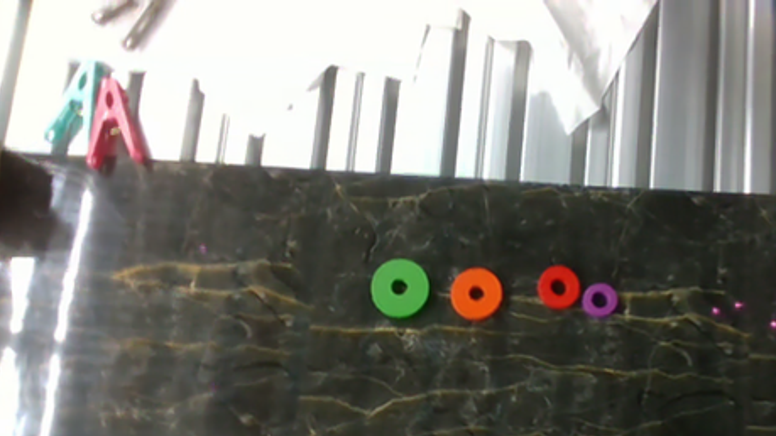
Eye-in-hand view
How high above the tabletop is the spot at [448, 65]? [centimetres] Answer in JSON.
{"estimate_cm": 0.0}
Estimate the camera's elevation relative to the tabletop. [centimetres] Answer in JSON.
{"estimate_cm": 44.3}
